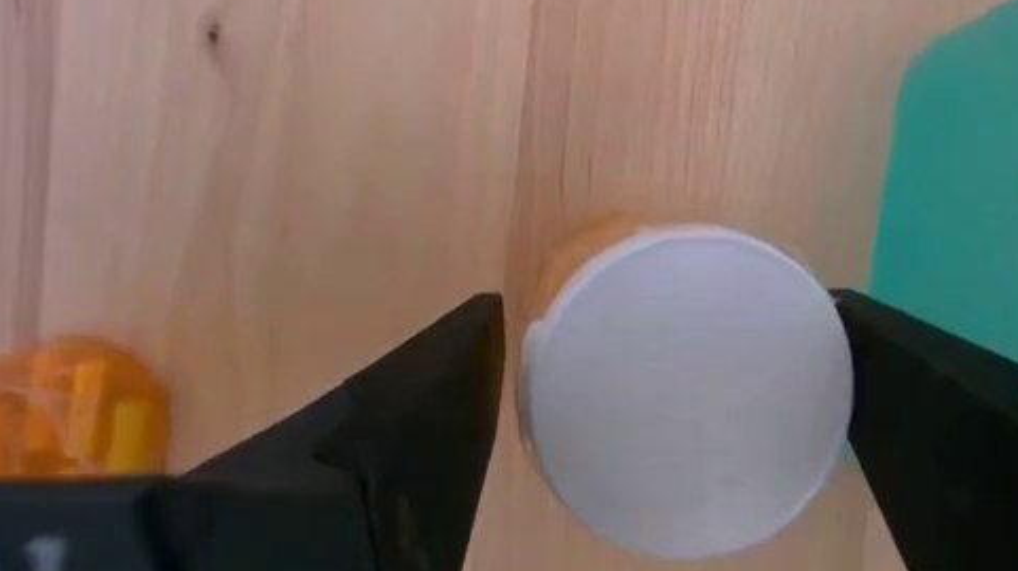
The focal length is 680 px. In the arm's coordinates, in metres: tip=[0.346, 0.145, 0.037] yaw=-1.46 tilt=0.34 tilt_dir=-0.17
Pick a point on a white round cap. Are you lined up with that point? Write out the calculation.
White round cap: pixel (688, 385)
Going straight down, the gripper lands at: (671, 328)
Error right in the image ~ -0.001 m
Error up in the image ~ -0.003 m
Image right, in the arm's axes = (cos(yaw), sin(yaw)) = (cos(-1.46), sin(-1.46)) = (0.111, -0.994)
Image up, in the arm's axes = (-sin(yaw), cos(yaw)) = (0.994, 0.111)
Move = error right * image right + error up * image up = -0.001 * (0.111, -0.994) + (-0.003) * (0.994, 0.111) = (-0.003, 0.001) m
Goal = tip + move = (0.346, 0.145) + (-0.003, 0.001) = (0.343, 0.146) m
Distance to move = sqrt((-0.003)**2 + 0.001**2) = 0.003 m
Lined up (within 0.02 m)? 0.003 < 0.02, so yes
